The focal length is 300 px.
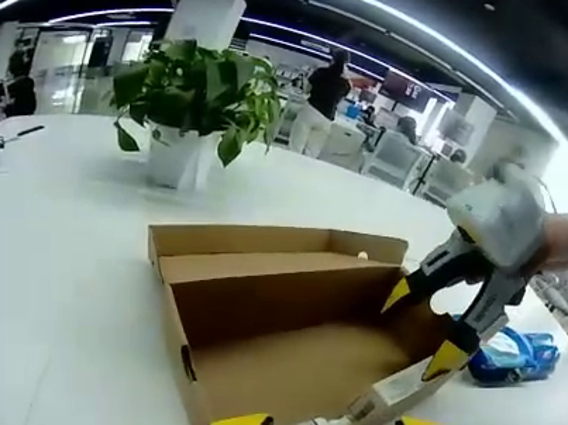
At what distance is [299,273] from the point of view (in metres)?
0.29

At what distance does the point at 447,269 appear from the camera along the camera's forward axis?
0.853 feet

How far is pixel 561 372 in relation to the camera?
37.3cm

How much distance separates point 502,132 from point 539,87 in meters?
1.65

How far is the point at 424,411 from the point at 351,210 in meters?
0.55

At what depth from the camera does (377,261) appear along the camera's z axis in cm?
40.6

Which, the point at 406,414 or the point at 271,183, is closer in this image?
the point at 406,414

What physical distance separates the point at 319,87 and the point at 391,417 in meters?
2.70

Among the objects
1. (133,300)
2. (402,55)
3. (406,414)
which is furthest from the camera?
(402,55)

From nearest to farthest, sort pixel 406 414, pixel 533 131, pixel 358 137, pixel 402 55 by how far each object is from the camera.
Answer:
pixel 406 414 < pixel 358 137 < pixel 533 131 < pixel 402 55

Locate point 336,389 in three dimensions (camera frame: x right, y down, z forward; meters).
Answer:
(0.050, 0.179, 0.261)

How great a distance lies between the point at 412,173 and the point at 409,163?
114 mm

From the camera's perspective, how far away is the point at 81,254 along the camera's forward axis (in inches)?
13.38

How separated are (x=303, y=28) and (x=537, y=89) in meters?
4.41

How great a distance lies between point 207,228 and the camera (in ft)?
1.26

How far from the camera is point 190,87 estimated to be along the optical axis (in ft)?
1.46

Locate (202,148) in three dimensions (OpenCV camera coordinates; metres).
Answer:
(-0.156, -0.126, 0.545)

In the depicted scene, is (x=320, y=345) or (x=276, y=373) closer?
(x=276, y=373)

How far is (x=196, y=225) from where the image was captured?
37.7 cm

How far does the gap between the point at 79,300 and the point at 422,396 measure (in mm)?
396

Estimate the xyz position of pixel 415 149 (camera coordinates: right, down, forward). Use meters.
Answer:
(1.218, -0.654, 2.635)

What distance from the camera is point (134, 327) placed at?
0.887ft

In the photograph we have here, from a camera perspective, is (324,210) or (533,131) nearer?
(324,210)
